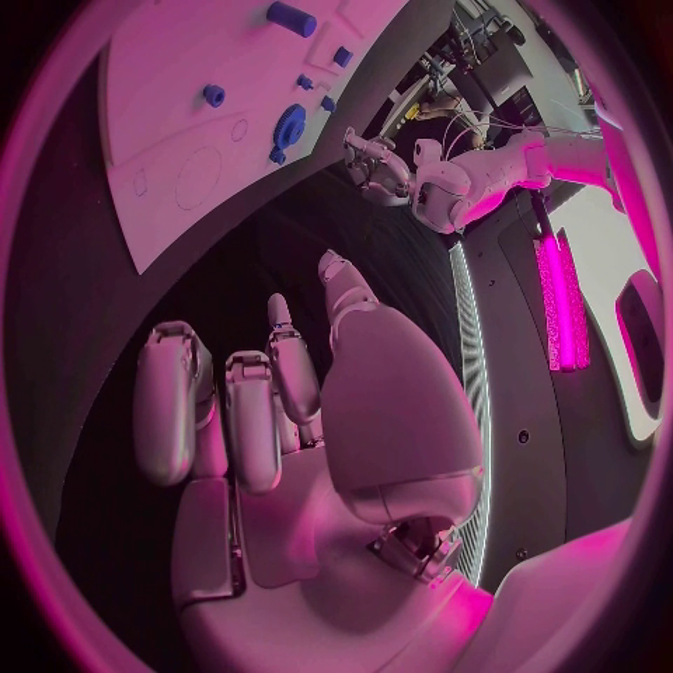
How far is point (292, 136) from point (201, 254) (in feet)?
0.68

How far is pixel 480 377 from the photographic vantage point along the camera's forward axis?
1.21 meters

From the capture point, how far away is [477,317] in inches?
59.24

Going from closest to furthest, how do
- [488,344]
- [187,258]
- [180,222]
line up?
[180,222], [187,258], [488,344]

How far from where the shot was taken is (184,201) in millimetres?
148

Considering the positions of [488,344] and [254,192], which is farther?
[488,344]

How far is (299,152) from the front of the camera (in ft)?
1.03

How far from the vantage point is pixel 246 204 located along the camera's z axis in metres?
0.30

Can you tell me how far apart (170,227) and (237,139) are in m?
0.11

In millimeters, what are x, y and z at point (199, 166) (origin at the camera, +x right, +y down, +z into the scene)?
(-135, -140, 136)

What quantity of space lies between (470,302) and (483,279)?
26.7 cm

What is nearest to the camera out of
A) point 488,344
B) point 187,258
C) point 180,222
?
point 180,222

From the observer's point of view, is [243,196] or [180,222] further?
[243,196]

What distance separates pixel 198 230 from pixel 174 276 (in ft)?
0.22

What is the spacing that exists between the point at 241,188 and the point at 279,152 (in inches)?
2.92

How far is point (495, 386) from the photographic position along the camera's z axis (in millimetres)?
1063

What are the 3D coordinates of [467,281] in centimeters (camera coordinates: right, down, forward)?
(157.7, -51.2, 182.5)

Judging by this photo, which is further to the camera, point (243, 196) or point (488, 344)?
point (488, 344)

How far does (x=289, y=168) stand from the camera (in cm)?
35.1

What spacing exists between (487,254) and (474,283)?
36.2 centimetres

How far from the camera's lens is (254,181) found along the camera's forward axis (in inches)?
9.91

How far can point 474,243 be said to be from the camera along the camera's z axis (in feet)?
6.48

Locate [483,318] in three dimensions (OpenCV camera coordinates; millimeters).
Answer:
(1418, -129, 1434)
